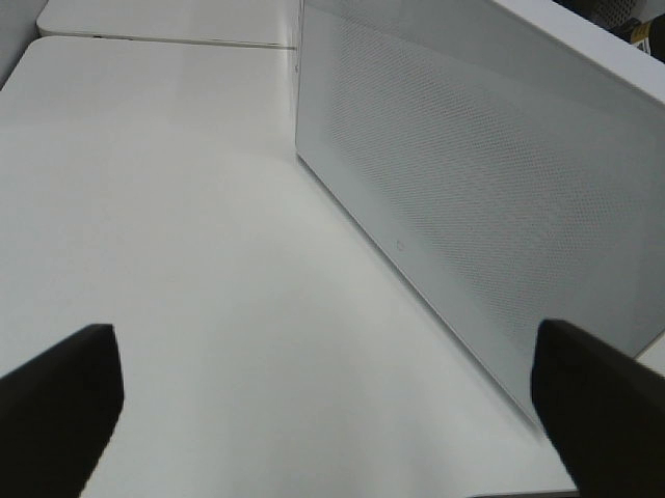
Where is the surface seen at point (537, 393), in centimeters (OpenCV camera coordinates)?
(4.8, 3.9, 12.0)

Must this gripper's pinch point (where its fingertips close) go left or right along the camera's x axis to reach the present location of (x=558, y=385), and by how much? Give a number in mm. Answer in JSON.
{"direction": "right", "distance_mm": 49}

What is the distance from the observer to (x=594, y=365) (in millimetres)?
98

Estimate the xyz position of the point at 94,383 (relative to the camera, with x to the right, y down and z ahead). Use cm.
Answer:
(-4.9, 3.2, 10.6)

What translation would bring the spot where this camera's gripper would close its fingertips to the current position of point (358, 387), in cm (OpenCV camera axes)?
(2.1, 8.6, 25.4)

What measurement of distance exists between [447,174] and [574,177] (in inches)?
3.71

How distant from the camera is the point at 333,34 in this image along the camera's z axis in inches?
15.90

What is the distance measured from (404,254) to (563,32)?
0.738 ft

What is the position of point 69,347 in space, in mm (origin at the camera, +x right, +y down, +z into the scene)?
(-52, 24, 102)

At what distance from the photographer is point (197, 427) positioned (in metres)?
0.347

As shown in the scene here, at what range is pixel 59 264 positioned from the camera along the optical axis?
0.427 metres

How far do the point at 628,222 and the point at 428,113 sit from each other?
141 millimetres

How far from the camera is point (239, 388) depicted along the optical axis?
0.367 m

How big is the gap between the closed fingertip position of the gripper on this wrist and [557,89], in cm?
19.8

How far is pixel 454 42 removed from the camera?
298 mm

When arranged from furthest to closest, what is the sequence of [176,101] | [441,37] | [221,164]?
[176,101]
[221,164]
[441,37]

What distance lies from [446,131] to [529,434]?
0.717ft

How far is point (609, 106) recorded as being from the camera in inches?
9.19

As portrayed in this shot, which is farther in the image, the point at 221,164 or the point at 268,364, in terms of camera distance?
the point at 221,164

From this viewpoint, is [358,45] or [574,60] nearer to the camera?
[574,60]

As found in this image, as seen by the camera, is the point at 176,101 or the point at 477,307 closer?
the point at 477,307

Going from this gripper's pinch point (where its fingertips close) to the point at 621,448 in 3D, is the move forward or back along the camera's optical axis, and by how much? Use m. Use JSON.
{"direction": "back", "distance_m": 0.030}

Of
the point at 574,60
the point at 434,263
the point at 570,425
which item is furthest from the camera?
the point at 434,263

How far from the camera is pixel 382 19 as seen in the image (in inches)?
13.61

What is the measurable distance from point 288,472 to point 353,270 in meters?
0.172

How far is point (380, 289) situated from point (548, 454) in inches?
6.59

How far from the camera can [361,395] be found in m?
0.370
